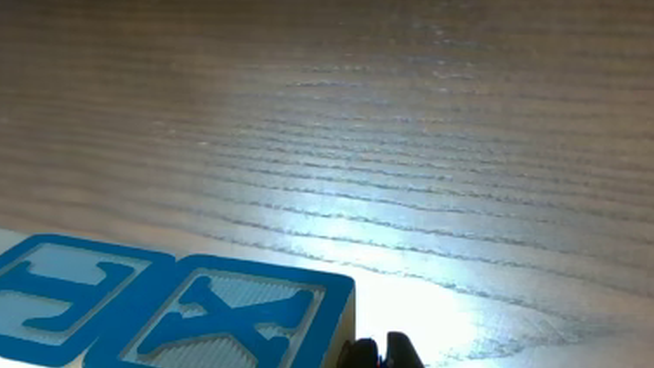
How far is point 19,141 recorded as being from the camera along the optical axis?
25.2 cm

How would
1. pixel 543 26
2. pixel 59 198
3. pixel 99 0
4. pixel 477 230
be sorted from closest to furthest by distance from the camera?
1. pixel 543 26
2. pixel 477 230
3. pixel 99 0
4. pixel 59 198

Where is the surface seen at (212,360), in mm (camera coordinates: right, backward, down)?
(-17, -86, 26)

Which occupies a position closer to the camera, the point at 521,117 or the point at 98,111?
the point at 521,117

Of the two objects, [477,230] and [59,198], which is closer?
[477,230]

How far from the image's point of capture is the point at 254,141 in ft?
0.725

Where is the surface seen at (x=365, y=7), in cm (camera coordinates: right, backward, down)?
(1.4, -19.7, -6.2)

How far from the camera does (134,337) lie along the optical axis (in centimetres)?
9.0

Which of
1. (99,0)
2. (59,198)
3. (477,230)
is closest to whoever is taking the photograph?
(477,230)

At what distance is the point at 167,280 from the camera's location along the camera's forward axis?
0.105m

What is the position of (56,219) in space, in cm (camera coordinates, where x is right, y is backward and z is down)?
(-11.9, -25.7, 1.6)

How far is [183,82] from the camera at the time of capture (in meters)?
0.224

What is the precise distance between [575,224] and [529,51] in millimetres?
63

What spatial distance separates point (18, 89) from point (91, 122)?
0.036 m

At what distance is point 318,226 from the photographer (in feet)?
0.730

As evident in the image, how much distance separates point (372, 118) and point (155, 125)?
0.089 metres

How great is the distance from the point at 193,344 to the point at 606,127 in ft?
0.512

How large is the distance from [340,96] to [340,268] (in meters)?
0.068

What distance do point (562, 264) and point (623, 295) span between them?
2.4 centimetres

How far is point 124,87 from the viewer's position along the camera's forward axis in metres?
0.231

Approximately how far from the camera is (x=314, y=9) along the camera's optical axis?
202 millimetres

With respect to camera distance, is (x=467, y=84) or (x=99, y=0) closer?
(x=467, y=84)

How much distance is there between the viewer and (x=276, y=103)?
8.45 inches
